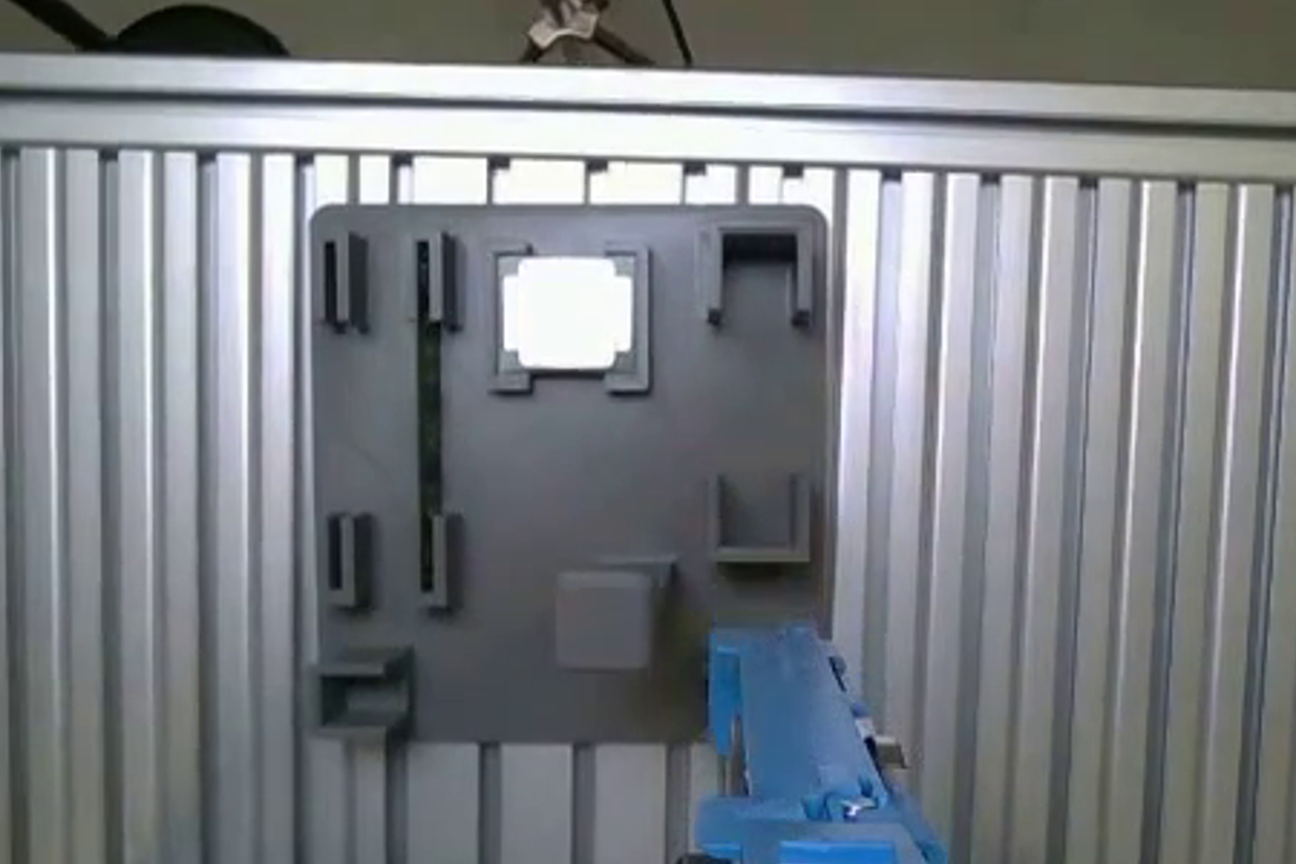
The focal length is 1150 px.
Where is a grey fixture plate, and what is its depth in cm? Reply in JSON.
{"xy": [462, 456], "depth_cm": 45.9}
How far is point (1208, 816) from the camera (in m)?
0.472
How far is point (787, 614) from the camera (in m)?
0.463
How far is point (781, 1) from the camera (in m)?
1.243
